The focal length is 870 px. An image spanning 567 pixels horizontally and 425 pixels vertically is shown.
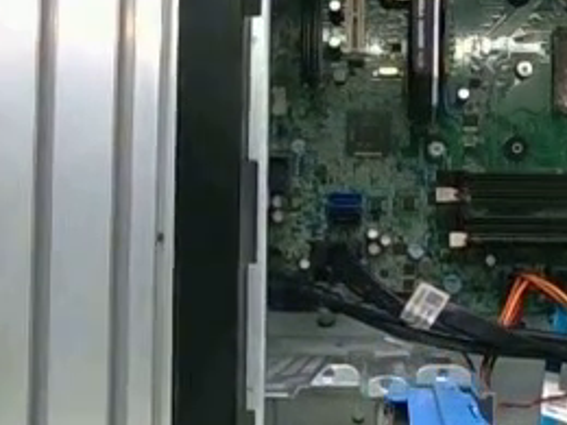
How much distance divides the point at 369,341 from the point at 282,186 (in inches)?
3.33

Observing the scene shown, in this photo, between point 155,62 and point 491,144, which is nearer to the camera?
point 491,144

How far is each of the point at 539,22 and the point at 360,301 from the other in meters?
0.17

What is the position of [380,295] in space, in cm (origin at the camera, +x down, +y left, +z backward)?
(3.4, -4.0, -34.9)

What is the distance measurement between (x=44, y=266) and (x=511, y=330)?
0.24 metres

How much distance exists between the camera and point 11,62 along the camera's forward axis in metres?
0.46

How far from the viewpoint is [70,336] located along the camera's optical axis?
44.7 centimetres

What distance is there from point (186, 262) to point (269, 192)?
153 mm

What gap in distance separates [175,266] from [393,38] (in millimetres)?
202

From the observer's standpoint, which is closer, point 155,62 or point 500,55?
point 500,55

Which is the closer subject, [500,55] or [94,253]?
[500,55]

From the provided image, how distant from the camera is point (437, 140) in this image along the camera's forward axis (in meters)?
0.41

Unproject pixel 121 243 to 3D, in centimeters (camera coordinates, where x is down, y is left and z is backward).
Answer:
(1.6, 8.0, -44.8)

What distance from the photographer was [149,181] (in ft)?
1.47

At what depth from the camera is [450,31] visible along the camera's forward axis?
16.41 inches

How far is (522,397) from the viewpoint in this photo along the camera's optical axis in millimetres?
350

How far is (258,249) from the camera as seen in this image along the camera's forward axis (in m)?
0.27

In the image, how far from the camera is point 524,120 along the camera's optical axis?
408 mm

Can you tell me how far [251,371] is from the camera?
26.6 cm

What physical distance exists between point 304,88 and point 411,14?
84 millimetres

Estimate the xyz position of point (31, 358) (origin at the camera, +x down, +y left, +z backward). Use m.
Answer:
(0.074, 0.125, -0.448)
